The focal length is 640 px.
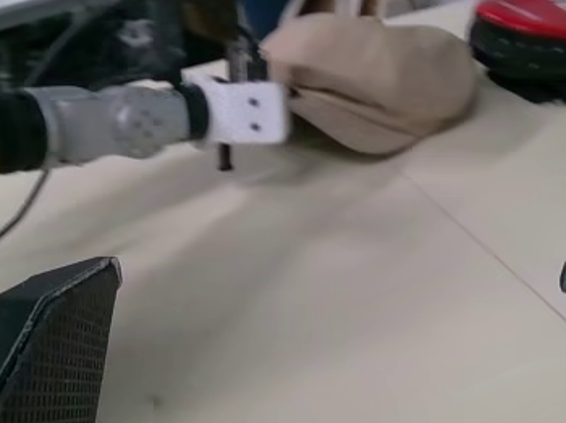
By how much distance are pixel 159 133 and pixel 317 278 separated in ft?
0.51

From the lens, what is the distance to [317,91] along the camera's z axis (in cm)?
55.4

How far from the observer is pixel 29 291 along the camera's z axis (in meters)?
0.08

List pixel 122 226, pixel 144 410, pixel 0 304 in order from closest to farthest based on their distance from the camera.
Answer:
pixel 0 304, pixel 144 410, pixel 122 226

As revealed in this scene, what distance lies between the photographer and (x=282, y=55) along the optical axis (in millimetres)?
535

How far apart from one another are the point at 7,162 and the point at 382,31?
34.0 cm

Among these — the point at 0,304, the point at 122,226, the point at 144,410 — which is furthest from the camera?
the point at 122,226

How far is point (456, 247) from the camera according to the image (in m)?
0.47

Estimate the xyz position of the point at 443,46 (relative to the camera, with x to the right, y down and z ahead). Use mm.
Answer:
(146, -151, 593)

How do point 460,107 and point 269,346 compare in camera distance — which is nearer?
point 269,346

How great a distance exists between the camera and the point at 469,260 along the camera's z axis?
458 mm

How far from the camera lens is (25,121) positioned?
1.285ft

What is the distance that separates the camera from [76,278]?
0.08m

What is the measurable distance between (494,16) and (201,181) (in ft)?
1.13

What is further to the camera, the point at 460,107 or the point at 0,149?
the point at 460,107

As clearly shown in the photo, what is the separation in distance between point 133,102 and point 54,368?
396mm

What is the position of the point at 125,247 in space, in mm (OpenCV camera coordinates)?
(-123, 29, 492)

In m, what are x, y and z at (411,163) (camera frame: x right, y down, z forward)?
(0.111, -0.041, 0.563)

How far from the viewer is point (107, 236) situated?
505 mm

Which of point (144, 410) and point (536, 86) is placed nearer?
point (144, 410)

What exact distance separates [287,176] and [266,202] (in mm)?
41

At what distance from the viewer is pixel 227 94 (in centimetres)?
47.8

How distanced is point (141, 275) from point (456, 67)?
346 millimetres
